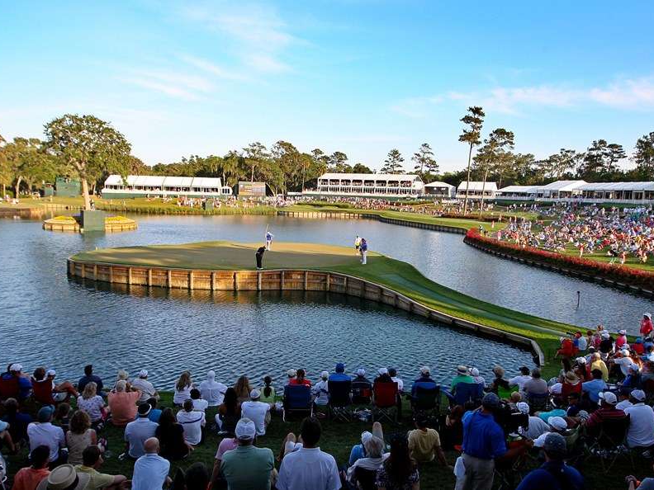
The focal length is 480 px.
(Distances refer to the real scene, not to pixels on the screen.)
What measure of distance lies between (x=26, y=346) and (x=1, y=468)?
15.6m

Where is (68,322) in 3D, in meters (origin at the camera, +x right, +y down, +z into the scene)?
(-12.50, 3.78, 23.95)

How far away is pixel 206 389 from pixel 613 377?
11790 mm

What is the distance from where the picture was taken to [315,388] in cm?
1208

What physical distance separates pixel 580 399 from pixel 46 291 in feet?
98.6

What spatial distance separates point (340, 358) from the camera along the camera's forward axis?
65.4 feet

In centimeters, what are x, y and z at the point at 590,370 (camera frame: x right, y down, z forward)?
(674, 323, 1215)

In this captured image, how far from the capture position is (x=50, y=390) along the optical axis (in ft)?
37.8

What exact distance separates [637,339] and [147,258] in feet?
103

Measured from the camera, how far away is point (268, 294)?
31.4 meters

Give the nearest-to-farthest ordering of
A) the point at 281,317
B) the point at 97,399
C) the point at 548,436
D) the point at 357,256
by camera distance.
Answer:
the point at 548,436, the point at 97,399, the point at 281,317, the point at 357,256

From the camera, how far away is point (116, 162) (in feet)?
265

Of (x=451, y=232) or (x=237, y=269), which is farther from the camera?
(x=451, y=232)

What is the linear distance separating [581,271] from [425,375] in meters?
33.4

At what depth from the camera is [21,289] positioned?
101ft

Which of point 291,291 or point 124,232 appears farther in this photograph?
point 124,232

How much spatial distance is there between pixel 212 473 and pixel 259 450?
67.7 inches

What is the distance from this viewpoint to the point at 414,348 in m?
21.4

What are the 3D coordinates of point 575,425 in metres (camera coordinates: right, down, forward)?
(4.64, 3.36, 8.84)

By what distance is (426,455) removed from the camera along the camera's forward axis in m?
8.43

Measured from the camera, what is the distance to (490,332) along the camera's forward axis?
22.9 metres

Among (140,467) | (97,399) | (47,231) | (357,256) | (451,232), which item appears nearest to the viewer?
(140,467)

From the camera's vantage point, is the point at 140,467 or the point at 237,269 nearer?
the point at 140,467
